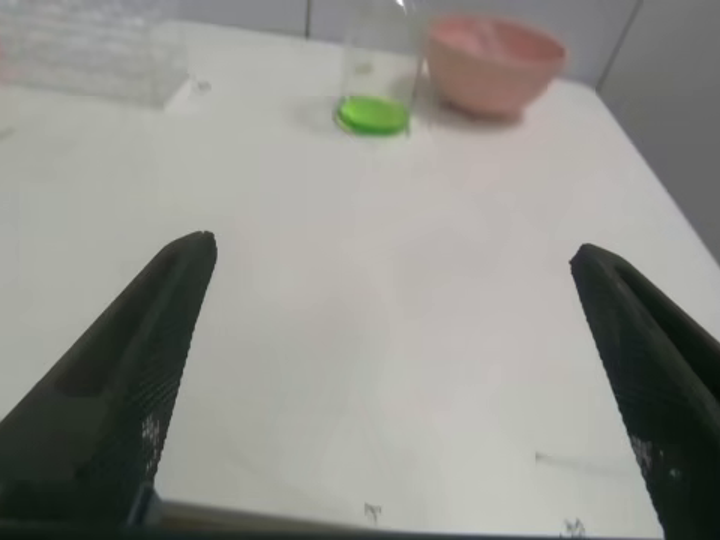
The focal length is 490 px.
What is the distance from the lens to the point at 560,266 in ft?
1.182

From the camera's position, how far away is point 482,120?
20.64 inches

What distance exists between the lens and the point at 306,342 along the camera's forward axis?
0.277 m

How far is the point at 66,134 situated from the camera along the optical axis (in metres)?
0.407

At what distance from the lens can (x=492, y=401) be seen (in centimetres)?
26.4

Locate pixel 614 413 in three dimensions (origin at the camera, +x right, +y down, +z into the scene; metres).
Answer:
(0.140, 0.079, 0.268)

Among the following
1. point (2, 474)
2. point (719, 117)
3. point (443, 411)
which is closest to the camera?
point (2, 474)

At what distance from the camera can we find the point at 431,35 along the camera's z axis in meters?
0.493

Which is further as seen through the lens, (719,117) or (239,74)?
(719,117)

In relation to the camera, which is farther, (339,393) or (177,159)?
(177,159)

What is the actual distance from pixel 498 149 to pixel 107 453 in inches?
18.62

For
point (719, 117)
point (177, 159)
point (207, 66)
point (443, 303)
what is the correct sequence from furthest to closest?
1. point (719, 117)
2. point (207, 66)
3. point (177, 159)
4. point (443, 303)

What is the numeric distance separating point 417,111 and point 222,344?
0.356 meters

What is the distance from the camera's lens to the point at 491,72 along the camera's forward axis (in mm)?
465

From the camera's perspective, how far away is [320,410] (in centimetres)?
24.6

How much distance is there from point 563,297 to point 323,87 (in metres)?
0.347

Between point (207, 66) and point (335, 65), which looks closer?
point (207, 66)

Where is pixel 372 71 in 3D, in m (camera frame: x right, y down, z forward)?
(0.011, -0.174, 0.429)

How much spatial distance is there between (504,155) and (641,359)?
41.5 cm

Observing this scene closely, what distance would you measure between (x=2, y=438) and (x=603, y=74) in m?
0.754

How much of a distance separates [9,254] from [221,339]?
0.152m

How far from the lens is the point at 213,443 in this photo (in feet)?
0.742

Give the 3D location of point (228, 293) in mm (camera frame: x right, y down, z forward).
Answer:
(-80, 14, 297)
